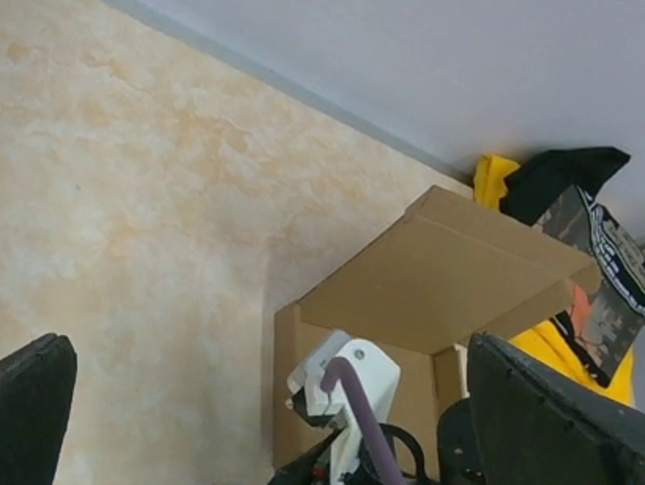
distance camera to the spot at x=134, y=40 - 60 centimeters
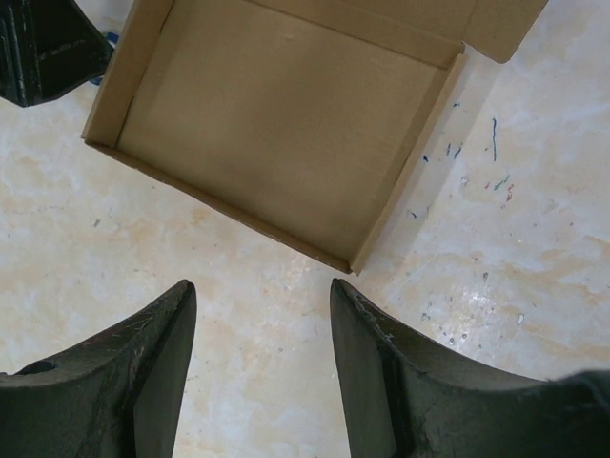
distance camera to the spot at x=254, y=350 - 27 centimeters
